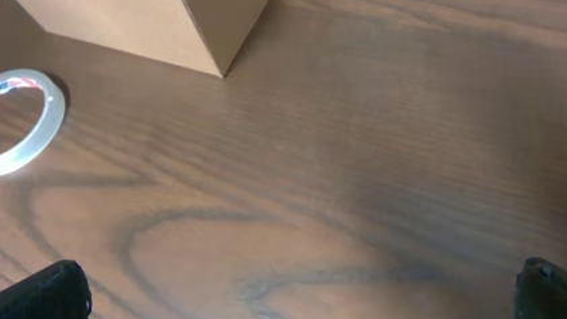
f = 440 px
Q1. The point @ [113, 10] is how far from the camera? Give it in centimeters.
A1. 31.3

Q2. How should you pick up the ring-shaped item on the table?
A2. Close your fingers gently across its rim, with one finger inside the hole and the other outside.

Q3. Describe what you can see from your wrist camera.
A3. You are looking down at a brown wooden table with a dark, wavy grain. Near the upper left are part of a plain tan box-like object and a pale ring that looks like a roll of clear tape. The dark tips of your gripper show at the lower left and right edges.

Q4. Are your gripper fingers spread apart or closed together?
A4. They are spread wide apart, with nothing held between them.

